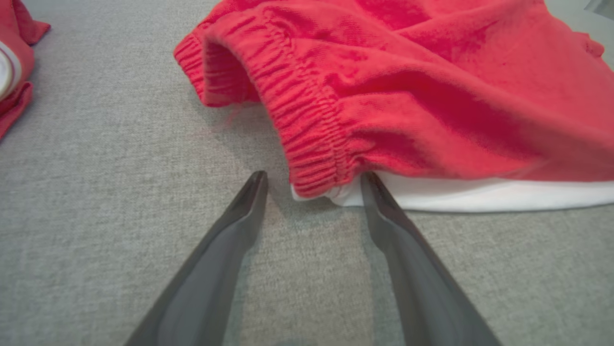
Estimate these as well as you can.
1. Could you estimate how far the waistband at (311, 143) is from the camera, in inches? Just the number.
3.0
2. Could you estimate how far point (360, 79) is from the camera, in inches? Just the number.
3.2
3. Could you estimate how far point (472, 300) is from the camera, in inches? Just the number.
3.4
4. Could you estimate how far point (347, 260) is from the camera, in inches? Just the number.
3.6
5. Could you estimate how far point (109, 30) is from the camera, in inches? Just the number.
6.9
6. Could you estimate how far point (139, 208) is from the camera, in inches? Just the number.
3.7
